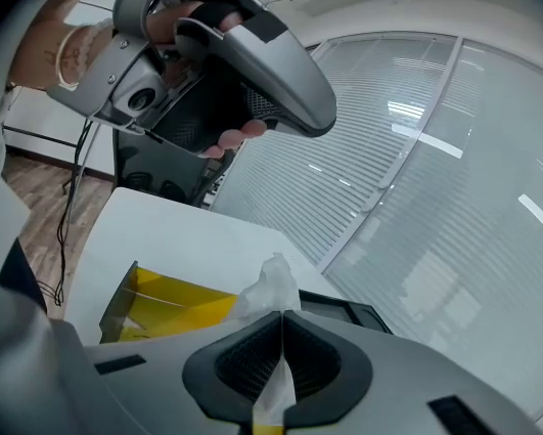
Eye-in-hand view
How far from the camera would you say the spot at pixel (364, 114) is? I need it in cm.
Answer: 54.7 centimetres
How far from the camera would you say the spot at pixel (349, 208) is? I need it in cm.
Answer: 51.3 centimetres
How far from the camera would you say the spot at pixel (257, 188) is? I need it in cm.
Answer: 90.5 centimetres
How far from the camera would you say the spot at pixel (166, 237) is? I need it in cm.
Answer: 27.1 centimetres
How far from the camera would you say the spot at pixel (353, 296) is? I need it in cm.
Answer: 42.1 centimetres
